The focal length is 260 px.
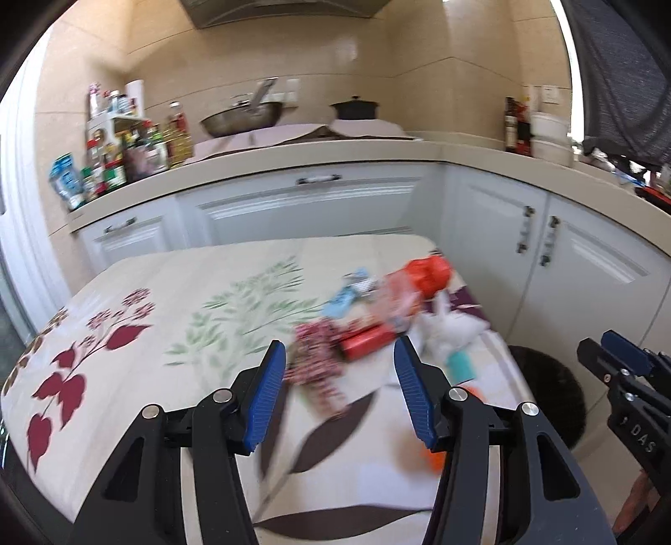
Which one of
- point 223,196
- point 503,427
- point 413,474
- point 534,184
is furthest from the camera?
point 223,196

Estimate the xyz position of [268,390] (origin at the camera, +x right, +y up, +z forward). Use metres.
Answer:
(-0.027, -0.041, 0.089)

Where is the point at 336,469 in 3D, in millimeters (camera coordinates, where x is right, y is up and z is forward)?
(-2, -123, 136)

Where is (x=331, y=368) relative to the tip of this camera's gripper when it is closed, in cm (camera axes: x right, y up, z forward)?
(-0.5, -3.0, 5.6)

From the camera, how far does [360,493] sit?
120 mm

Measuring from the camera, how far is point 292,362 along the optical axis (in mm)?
223

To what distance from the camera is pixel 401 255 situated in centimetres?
39.7

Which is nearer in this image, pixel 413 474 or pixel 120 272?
pixel 413 474

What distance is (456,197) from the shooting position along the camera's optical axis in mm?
715

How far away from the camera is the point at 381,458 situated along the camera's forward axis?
0.141m

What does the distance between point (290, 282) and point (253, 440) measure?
0.942ft

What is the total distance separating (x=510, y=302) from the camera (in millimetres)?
582

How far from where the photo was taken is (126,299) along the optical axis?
329 mm

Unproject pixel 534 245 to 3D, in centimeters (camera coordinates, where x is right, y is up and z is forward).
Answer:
(45.7, 8.5, 47.2)

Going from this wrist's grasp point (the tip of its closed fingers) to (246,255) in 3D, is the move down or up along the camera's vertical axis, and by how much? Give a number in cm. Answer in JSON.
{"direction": "up", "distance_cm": 8.0}

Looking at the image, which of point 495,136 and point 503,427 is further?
point 495,136

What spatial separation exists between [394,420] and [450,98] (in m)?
0.999

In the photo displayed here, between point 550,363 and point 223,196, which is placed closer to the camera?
point 550,363

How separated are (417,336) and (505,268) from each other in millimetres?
516

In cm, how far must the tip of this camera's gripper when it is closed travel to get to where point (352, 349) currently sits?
8.2

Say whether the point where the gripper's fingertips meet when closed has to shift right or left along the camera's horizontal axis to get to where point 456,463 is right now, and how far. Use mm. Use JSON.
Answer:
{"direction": "right", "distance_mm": 30}

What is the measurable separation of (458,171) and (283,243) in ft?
1.882

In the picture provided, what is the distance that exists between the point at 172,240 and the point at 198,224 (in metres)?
0.090

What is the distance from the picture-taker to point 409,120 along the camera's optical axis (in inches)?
38.89

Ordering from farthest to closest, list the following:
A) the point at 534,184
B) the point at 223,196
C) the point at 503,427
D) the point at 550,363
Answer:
1. the point at 223,196
2. the point at 534,184
3. the point at 550,363
4. the point at 503,427

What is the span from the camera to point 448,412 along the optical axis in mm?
69

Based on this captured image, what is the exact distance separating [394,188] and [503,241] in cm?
35.2
